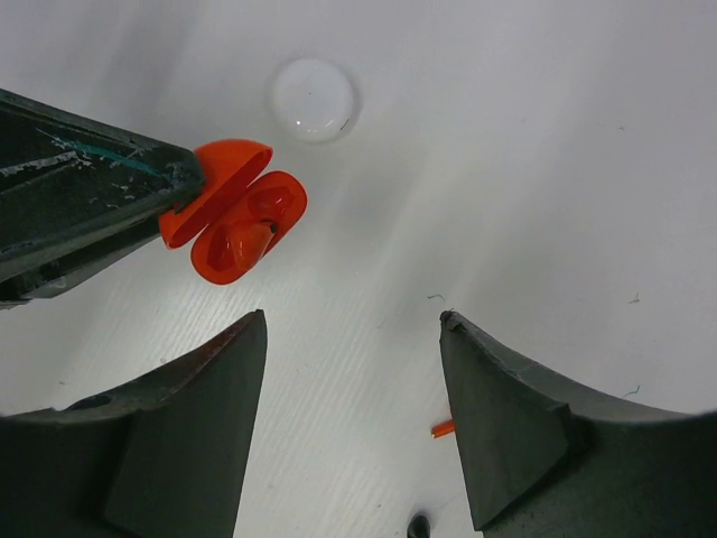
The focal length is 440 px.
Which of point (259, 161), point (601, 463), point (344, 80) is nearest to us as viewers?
point (601, 463)

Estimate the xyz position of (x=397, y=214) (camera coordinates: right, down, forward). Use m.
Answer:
(0.024, -0.035, 0.274)

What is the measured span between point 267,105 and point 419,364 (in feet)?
0.620

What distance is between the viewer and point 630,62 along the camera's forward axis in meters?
0.272

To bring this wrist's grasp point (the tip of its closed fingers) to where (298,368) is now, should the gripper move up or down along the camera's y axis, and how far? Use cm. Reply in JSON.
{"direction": "down", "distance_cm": 4.5}

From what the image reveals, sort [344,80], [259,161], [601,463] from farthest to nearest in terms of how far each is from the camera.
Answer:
[344,80] → [259,161] → [601,463]

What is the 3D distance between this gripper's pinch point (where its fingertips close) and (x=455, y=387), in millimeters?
41

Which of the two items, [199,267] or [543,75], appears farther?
[543,75]

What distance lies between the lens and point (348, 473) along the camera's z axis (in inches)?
10.81

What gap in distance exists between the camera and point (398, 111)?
0.899 feet

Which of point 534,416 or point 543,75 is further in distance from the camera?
point 543,75

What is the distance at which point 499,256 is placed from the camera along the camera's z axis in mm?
273

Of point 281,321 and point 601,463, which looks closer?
point 601,463

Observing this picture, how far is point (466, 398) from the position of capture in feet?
0.380

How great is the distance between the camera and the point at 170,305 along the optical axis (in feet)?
0.906

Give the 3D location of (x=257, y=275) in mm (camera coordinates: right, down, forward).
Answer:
(-64, 3, 275)

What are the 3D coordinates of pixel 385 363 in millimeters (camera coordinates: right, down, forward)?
(17, 58, 274)

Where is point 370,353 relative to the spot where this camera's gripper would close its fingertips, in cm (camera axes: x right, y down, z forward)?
(0.9, 3.5, 12.5)

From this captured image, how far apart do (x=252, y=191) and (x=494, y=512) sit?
11.9 cm

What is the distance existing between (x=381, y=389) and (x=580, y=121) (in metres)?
0.209

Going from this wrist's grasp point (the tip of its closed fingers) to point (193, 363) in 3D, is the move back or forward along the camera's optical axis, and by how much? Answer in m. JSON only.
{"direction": "back", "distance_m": 0.053}

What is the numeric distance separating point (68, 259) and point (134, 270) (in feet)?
0.453

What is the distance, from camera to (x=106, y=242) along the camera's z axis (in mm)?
147

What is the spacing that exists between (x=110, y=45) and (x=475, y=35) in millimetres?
232

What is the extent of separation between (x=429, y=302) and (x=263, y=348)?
0.487ft

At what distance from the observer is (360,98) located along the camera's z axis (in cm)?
27.4

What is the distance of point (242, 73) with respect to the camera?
0.275m
